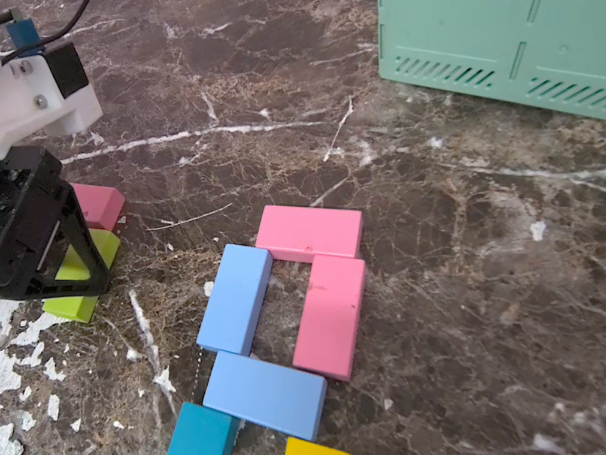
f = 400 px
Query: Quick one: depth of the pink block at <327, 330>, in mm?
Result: ~213 millimeters.
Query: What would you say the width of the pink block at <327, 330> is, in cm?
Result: ~2.9 centimeters.
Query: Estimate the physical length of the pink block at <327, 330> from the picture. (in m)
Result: ~0.061 meters.
